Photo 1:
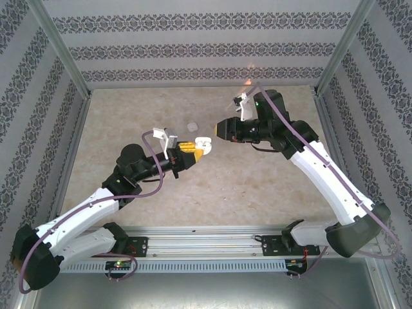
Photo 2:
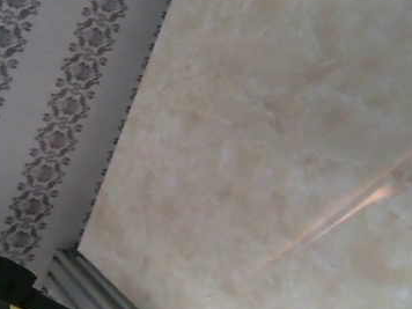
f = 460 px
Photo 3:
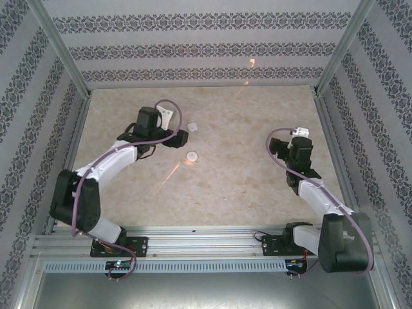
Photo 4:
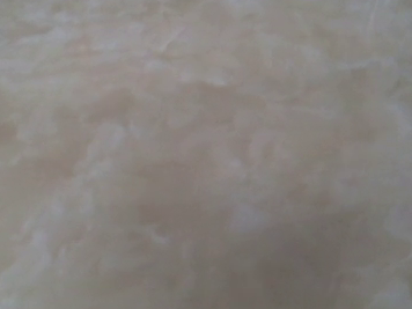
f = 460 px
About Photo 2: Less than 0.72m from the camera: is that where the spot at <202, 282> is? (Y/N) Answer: Y.
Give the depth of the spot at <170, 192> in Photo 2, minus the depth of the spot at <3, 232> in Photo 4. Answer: 0.367m.
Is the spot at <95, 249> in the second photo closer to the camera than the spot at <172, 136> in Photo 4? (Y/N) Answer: N.
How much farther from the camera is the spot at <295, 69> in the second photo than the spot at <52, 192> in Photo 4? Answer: 0.252m.
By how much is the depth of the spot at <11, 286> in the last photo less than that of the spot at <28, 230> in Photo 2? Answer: 0.531m.
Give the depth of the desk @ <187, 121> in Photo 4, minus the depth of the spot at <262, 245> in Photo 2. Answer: -0.193m.
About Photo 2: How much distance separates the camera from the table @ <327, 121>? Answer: 0.469m.
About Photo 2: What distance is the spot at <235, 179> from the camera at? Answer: 0.539m.
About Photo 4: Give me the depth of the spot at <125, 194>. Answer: 0.262m.
